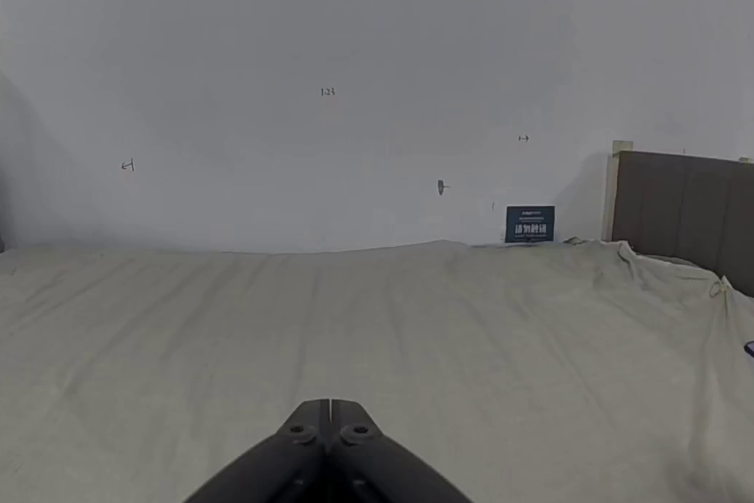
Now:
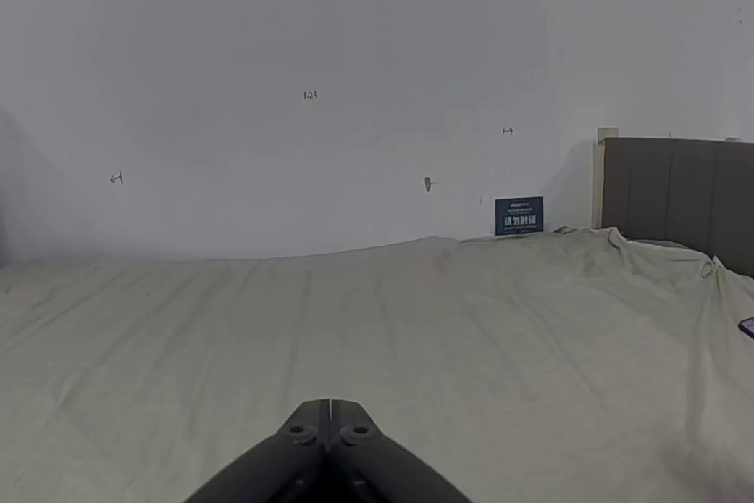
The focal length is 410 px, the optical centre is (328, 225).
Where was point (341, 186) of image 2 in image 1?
[353, 185]
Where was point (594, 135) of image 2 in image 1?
[609, 147]
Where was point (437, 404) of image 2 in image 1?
[446, 411]
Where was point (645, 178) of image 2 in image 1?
[658, 194]
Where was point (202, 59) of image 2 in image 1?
[220, 50]
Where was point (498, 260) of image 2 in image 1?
[508, 268]
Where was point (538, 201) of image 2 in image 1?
[550, 210]
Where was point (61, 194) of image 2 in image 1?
[70, 179]
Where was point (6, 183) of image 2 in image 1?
[16, 164]
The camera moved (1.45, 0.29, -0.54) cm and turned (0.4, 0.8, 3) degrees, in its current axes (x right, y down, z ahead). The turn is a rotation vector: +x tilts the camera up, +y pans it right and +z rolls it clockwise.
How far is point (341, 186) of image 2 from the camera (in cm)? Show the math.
Same point in image 1: (353, 185)
Lens distortion: small
With the camera's turn undone = (353, 185) rotated by (-0.4, -0.8, -3) degrees = (345, 187)
Shift in x = 345 - 341 = 4 px, too small to triangulate
Depth by eye ≈ 121.9 cm
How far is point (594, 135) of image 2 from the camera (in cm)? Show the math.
Same point in image 1: (609, 147)
Lens distortion: too large to triangulate
Depth by eye ≈ 119.4 cm
